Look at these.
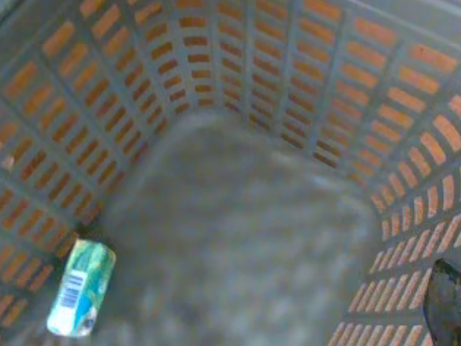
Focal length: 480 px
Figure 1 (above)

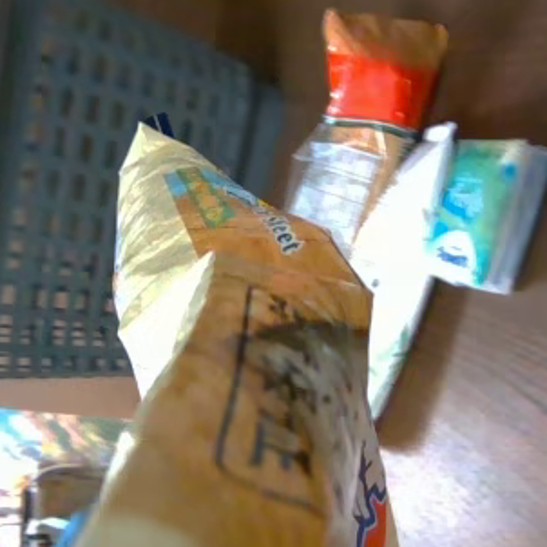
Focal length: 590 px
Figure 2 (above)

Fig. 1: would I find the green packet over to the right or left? left
